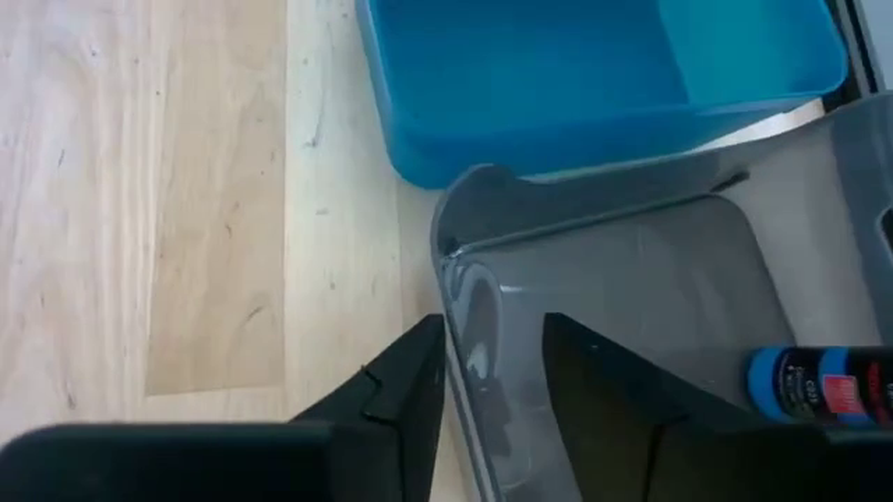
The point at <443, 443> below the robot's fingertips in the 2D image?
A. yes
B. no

A

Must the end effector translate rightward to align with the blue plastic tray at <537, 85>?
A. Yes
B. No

A

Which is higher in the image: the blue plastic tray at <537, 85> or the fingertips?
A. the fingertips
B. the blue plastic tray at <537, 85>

B

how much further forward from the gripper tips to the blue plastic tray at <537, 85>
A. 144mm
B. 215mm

A

